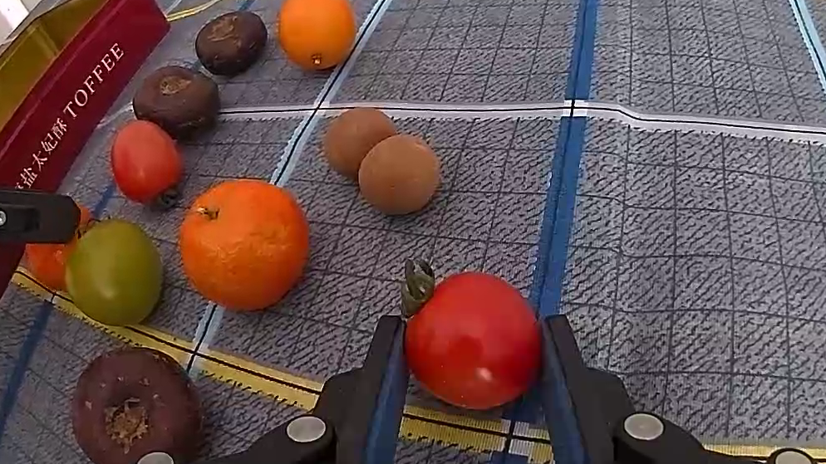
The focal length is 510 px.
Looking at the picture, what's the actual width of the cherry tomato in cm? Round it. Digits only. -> 3
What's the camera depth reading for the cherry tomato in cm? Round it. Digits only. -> 10
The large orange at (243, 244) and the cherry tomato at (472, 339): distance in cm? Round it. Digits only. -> 7
